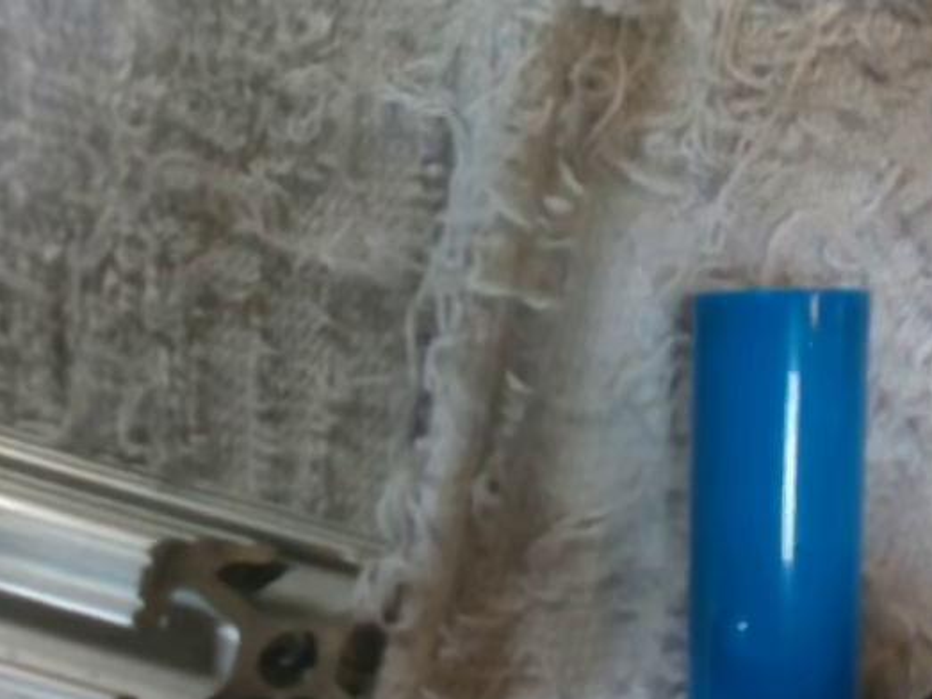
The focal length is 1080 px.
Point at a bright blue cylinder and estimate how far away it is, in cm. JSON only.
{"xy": [779, 355], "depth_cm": 10.6}
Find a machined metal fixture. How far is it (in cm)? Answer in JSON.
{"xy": [157, 610], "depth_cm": 10.3}
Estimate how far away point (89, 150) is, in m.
0.118
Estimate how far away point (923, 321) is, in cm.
12.0
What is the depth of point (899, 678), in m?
0.125
